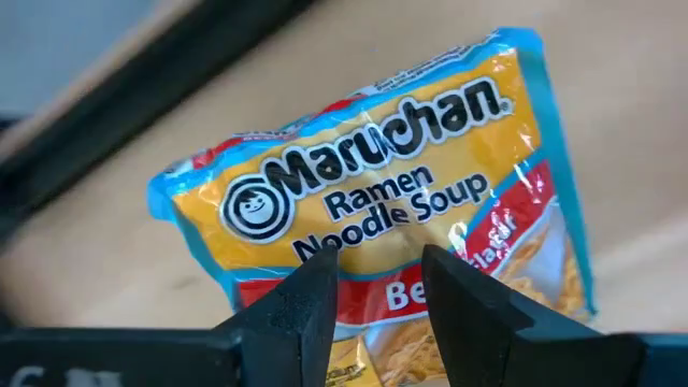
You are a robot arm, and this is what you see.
1. Report the depth value at the point at x=447, y=245. Reply in plain English.
The point at x=447, y=245 is at a depth of 10.8 cm.
2. Which one's nearer, the point at x=210, y=38 or the point at x=96, y=275? Reply in plain English.
Between the point at x=210, y=38 and the point at x=96, y=275, the lens is nearest to the point at x=210, y=38.
3. I'd like the distance from the camera to the point at x=134, y=302. Reply in plain English.
The distance from the camera to the point at x=134, y=302 is 17.5 cm.
4. Using depth, how far is the point at x=96, y=275 from the point at x=447, y=245? Reply in plain English.
As the crow flies, the point at x=96, y=275 to the point at x=447, y=245 is 17.3 cm.
5. how far away is the point at x=134, y=302 from the point at x=475, y=34
Reply in plain English.
distance from the point at x=475, y=34 to the point at x=134, y=302 is roughly 19.9 cm
